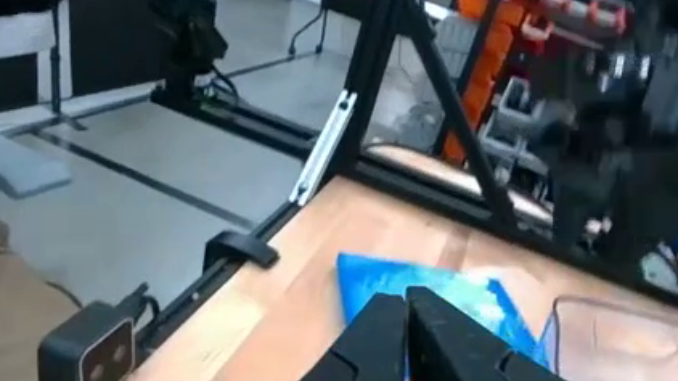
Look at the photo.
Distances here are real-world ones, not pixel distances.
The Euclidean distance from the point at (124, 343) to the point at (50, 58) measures 2.473 m.
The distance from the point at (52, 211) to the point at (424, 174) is 1.606 m.
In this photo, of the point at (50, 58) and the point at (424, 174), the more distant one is the point at (50, 58).
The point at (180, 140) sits 2.596 m from the camera.
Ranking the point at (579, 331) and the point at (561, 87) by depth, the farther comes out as the point at (579, 331).
